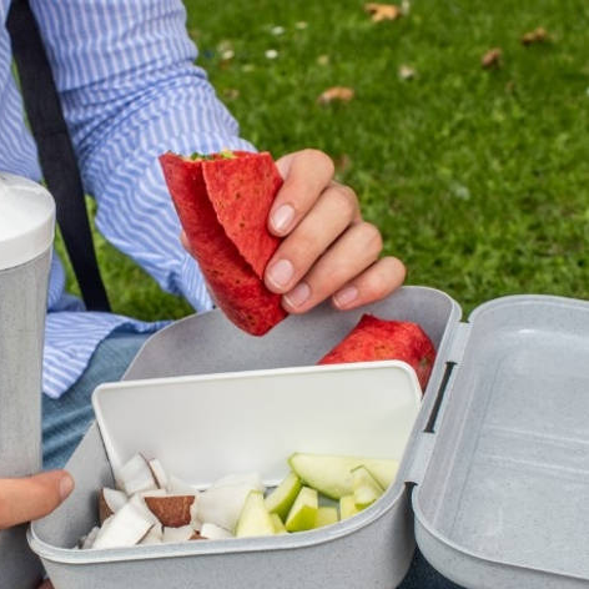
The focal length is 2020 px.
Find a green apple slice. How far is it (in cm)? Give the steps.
Location: (338, 472)
Endpoints: (291, 468), (394, 473)
Apparent size = sqrt((394 - 291)^2 + (473 - 468)^2) = 103 px
Physical size: about 5.1 cm
Depth = focal length * physical size / apparent size = 2020 * 5.1 / 103 = 100.0 cm
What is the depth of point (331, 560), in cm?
87.4
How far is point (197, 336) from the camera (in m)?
1.100
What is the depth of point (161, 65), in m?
1.271
